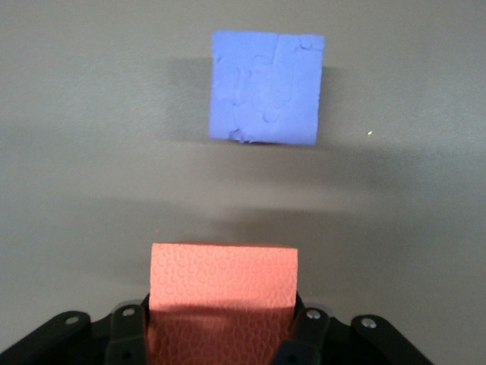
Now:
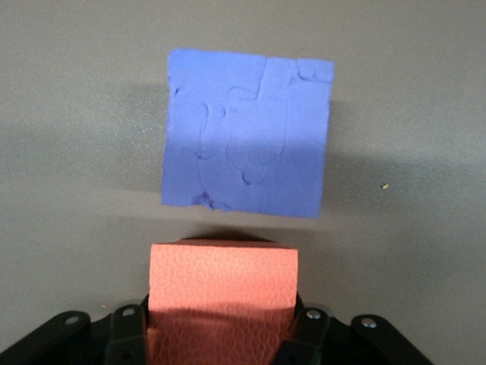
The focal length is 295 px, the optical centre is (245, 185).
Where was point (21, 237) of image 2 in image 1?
[94, 179]
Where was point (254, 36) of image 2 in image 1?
[267, 18]
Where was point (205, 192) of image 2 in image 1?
[238, 129]
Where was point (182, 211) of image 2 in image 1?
[214, 156]
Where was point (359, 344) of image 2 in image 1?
on the gripper
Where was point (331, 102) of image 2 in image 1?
[326, 67]
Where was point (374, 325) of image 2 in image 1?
on the gripper
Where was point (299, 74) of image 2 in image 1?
[301, 45]
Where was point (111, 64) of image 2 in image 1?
[158, 44]
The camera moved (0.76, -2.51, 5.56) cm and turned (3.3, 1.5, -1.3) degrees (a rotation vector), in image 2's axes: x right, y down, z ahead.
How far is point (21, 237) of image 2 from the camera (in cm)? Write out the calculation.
Same point in image 1: (94, 179)
Lens distortion: small
Corrected for the turn = (94, 179) rotated by (-3.3, -1.5, 1.3) degrees = (84, 192)
Disparity in x = 84 - 21 = 63 px
Pixels from centre = 84 - 245 = -161 px
Depth = (focal length * move right - pixels from centre * move ahead) / disparity = (295 * 0.76 - (-161) * 5.56) / 63 = (224.2 - (-895.16)) / 63 = 1119.36 / 63 = 17.8 cm
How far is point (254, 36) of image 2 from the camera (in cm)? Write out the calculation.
Same point in image 1: (267, 18)
Lens distortion: small
Corrected for the turn = (267, 18) rotated by (-3.3, -1.5, 1.3) degrees = (262, 40)
Disparity in x = 262 - 254 = 8 px, too small to triangulate
Depth by eye: about 16.2 cm
